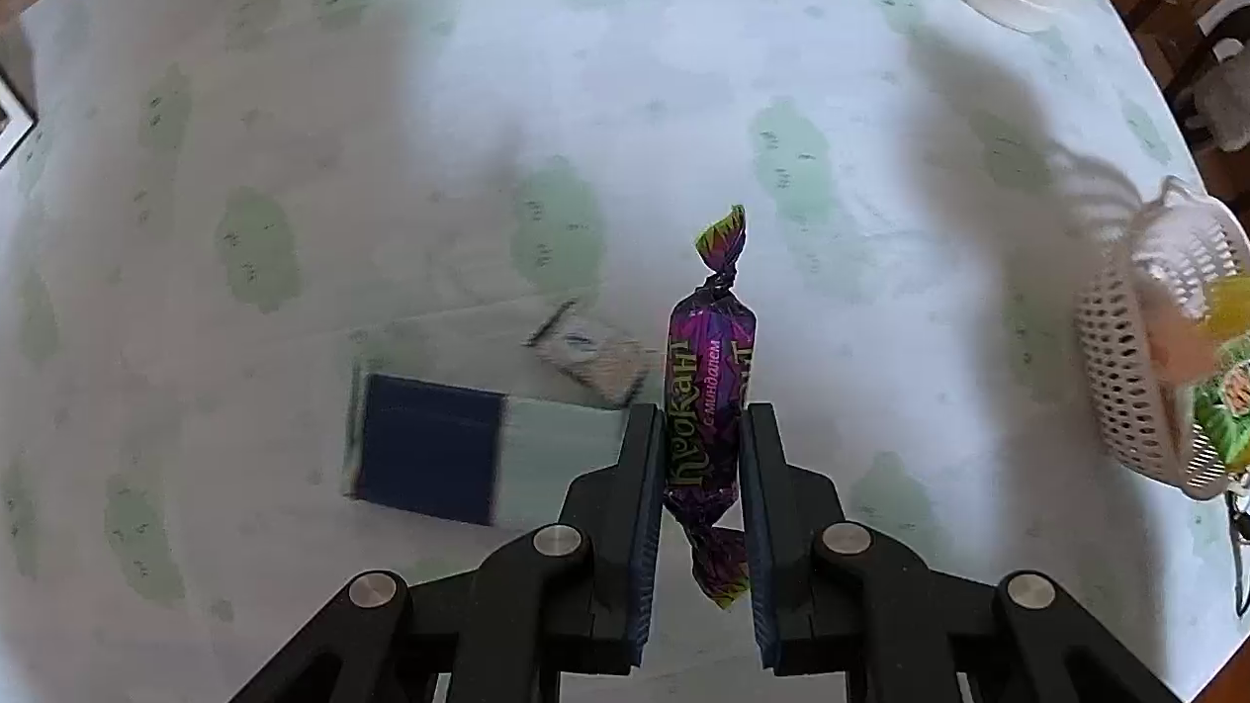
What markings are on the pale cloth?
Scattered green blotches with small dark marks
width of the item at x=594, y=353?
about 27 mm
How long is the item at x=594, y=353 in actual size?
about 48 mm
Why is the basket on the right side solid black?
The basket on the right is not black; it is a whitish colour with holes in its sides.
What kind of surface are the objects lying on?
They are on a table covered with a pale cloth.
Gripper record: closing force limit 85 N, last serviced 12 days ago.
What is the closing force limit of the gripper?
85 N
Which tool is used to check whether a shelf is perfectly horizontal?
A spirit level
